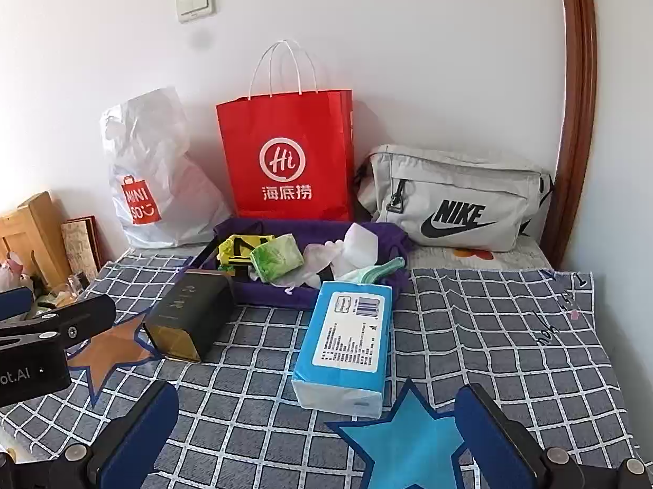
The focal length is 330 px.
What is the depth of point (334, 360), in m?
0.318
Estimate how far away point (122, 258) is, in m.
0.610
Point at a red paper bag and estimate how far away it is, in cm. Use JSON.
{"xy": [288, 143], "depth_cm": 53.0}
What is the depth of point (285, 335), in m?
0.428
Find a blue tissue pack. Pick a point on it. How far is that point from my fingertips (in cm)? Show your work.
Where the fingertips would meet: pixel (320, 380), depth ≈ 12.9 cm
Blue tissue pack: pixel (341, 365), depth ≈ 31.2 cm
Forward = object depth − fingertip depth = 31.2 − 12.9 = 18.3 cm
Right of the fingertips ≈ 2.2 cm
Down from the fingertips ≈ 3.7 cm
Total distance = √(forward² + right² + down²) = √(18.3² + 2.2² + 3.7²) = 18.8 cm
